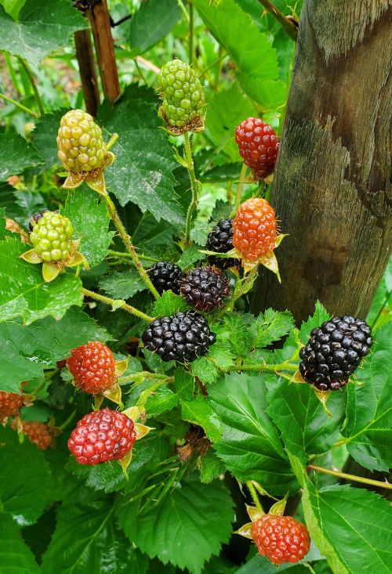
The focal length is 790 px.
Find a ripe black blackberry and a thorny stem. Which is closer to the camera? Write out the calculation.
Ripe black blackberry: at (335, 351), depth: about 23.9 cm
Thorny stem: at (192, 187), depth: about 27.6 cm
Comparison: 23.9 < 27.6
Closer: ripe black blackberry
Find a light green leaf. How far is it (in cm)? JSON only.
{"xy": [249, 433], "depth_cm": 28.0}
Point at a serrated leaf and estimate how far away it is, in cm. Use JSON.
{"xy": [142, 157], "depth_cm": 31.7}
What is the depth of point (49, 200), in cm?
39.1
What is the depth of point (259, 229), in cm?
25.2
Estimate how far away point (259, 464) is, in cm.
28.3
